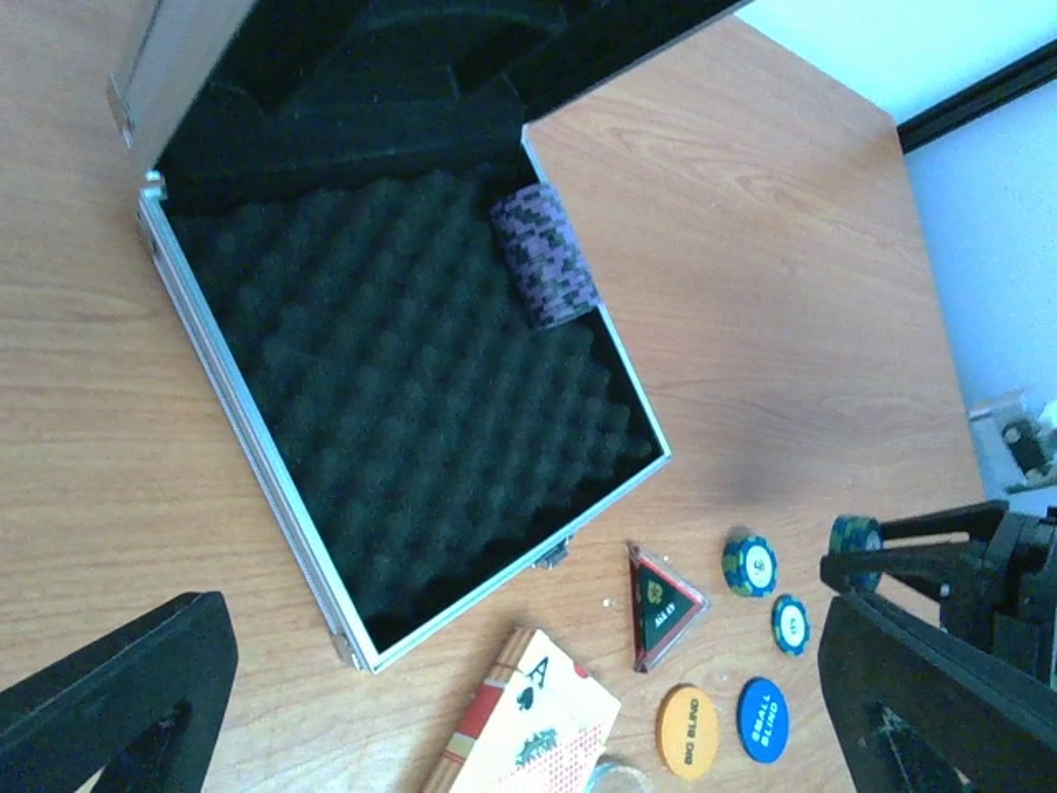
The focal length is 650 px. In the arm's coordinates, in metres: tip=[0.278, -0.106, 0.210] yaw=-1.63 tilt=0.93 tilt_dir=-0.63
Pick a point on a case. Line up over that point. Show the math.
Case: at (324, 147)
Going straight down, the gripper lands at: (226, 615)
Gap right in the image ≈ 0.003 m
Gap up in the image ≈ 0.188 m
Image right, in the arm's axes = (cos(yaw), sin(yaw)) = (cos(-1.63), sin(-1.63)) = (-0.059, -0.998)
Image up, in the arm's axes = (-sin(yaw), cos(yaw)) = (0.998, -0.059)
Move = gap right · image right + gap up · image up = 0.003 · (-0.059, -0.998) + 0.188 · (0.998, -0.059) = (0.187, -0.014) m
Target = tip + move = (0.278, -0.106) + (0.187, -0.014) = (0.465, -0.120) m
Length of the move = √(0.187² + (-0.014)²) = 0.188 m
Lined up before moving (within 0.02 m)? 0.188 ≥ 0.02, so no
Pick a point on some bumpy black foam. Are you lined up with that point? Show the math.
Bumpy black foam: at (441, 430)
Going straight down, the gripper lands at: (226, 615)
Gap right in the image ≈ 0.081 m
Gap up in the image ≈ 0.084 m
Image right, in the arm's axes = (cos(yaw), sin(yaw)) = (cos(-1.63), sin(-1.63)) = (-0.059, -0.998)
Image up, in the arm's axes = (-sin(yaw), cos(yaw)) = (0.998, -0.059)
Move = gap right · image right + gap up · image up = 0.081 · (-0.059, -0.998) + 0.084 · (0.998, -0.059) = (0.079, -0.086) m
Target = tip + move = (0.278, -0.106) + (0.079, -0.086) = (0.357, -0.192) m
Length of the move = √(0.079² + (-0.086)²) = 0.117 m
Lined up (within 0.02 m)? 0.117 ≥ 0.02, so no
